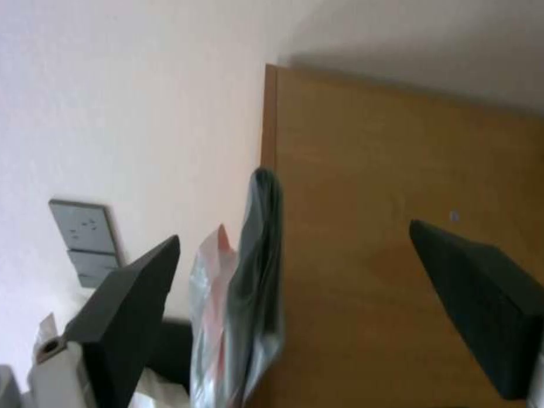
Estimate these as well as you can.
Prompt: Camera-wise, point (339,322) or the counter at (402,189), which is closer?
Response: Point (339,322) sits closer.

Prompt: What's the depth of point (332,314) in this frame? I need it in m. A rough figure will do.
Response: Approximately 0.16 m.

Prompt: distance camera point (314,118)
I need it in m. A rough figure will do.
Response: Roughly 0.27 m.

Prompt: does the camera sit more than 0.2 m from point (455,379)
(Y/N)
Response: N

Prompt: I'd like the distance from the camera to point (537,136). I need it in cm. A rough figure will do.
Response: Around 33 cm.

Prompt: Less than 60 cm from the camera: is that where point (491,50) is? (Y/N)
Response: Y

